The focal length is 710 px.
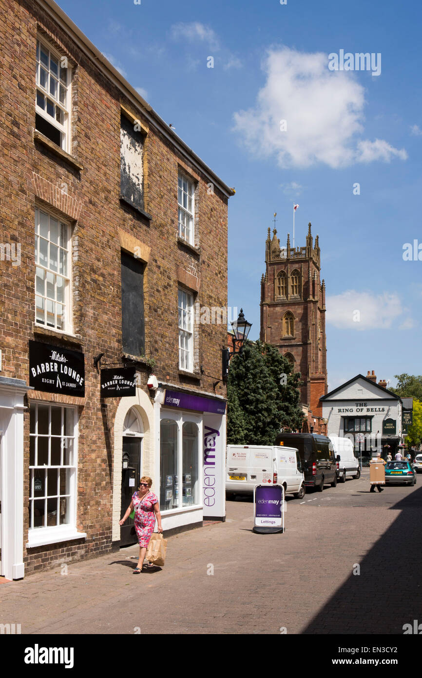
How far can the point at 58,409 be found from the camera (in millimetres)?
11391

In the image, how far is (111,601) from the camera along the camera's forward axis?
879cm

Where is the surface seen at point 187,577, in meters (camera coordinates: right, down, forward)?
(-0.35, 3.54, 10.57)

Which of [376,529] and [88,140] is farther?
[376,529]

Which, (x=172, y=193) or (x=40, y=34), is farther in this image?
(x=172, y=193)

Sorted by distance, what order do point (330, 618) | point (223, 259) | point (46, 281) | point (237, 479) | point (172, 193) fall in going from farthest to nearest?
1. point (237, 479)
2. point (223, 259)
3. point (172, 193)
4. point (46, 281)
5. point (330, 618)

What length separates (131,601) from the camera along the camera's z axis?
8773 mm

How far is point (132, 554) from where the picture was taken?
41.9ft

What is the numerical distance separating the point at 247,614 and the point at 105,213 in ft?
25.4

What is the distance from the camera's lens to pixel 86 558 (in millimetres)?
11719

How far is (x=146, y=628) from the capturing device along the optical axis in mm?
7332

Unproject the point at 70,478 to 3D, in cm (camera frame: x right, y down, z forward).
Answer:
(-228, 227, 1157)

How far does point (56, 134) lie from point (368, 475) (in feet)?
143

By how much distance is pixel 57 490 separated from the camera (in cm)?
1120

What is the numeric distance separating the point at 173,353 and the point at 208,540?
13.3 feet

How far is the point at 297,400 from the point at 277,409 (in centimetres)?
727

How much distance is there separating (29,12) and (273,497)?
1102cm

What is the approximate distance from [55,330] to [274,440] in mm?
28582

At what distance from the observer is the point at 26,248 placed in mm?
10508

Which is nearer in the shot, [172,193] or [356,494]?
[172,193]

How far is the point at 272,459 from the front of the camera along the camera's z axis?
2483cm

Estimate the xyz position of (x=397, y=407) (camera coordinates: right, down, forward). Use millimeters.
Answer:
(19392, 7072, 73938)

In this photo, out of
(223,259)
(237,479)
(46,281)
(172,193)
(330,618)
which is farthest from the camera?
(237,479)
